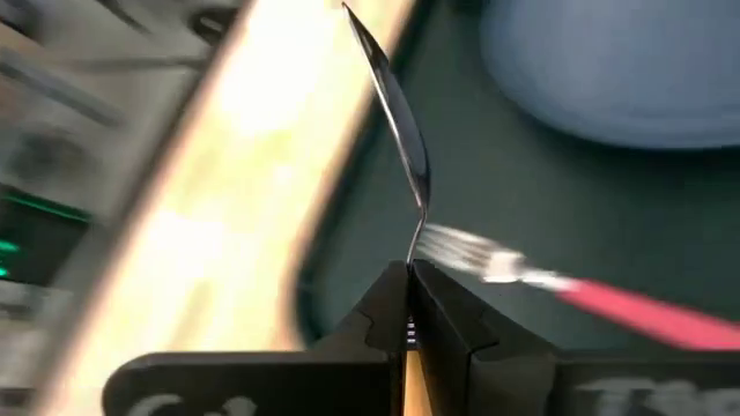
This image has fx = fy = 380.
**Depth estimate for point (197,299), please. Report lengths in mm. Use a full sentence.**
The estimated depth of point (197,299) from the camera is 391 millimetres.

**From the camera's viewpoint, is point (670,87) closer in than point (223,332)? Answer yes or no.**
yes

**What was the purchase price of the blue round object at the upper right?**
The photo cannot tell.

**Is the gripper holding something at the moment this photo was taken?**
Yes, it is.

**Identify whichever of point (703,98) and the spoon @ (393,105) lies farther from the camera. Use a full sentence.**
Comparing point (703,98) with the spoon @ (393,105), the object at greater depth is point (703,98).

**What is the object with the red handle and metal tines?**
It is a fork.

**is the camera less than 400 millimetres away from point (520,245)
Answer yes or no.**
yes

